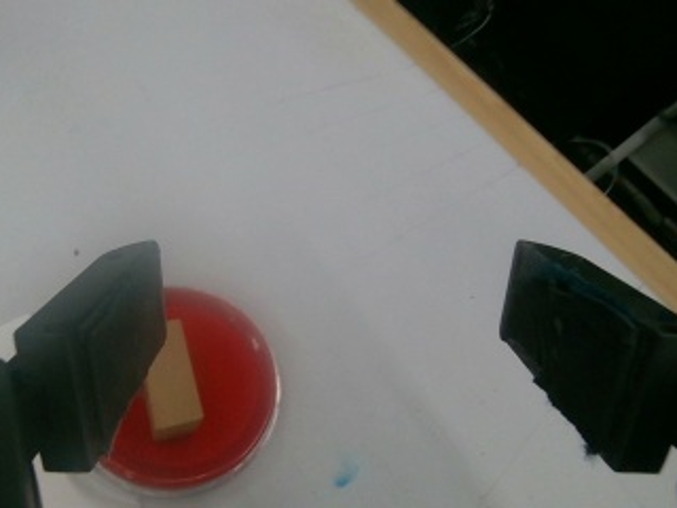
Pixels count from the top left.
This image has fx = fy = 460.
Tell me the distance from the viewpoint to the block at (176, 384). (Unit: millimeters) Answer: 144 mm
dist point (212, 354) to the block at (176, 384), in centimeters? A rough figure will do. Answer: 3 cm
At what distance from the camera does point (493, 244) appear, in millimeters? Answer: 304 mm
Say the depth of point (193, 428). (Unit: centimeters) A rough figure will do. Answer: 15 cm
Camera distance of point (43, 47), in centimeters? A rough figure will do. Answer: 25 cm
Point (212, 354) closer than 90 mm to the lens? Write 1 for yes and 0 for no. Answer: 0
